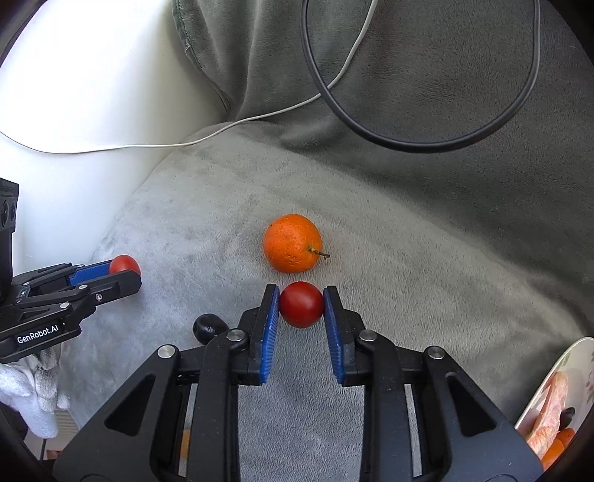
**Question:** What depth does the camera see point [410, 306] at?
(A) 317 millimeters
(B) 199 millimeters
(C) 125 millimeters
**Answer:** C

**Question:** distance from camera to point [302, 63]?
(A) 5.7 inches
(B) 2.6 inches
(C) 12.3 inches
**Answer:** A

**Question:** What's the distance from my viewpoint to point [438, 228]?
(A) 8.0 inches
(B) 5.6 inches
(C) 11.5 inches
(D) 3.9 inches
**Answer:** B

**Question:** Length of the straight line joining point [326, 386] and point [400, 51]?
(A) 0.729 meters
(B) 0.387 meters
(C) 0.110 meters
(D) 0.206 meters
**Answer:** D

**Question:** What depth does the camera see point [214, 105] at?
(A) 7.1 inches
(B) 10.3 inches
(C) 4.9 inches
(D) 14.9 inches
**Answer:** B

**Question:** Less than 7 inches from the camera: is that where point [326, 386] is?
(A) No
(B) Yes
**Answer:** B

